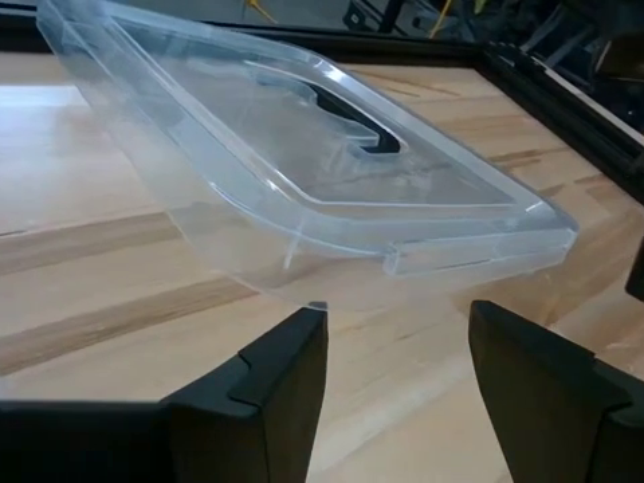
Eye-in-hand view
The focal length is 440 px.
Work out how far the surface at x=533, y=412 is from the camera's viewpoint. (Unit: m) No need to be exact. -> ~0.07 m
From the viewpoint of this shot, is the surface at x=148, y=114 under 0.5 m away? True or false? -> True
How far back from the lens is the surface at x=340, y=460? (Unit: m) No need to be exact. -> ~0.15 m
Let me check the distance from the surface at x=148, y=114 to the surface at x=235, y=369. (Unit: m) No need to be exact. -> ~0.21 m
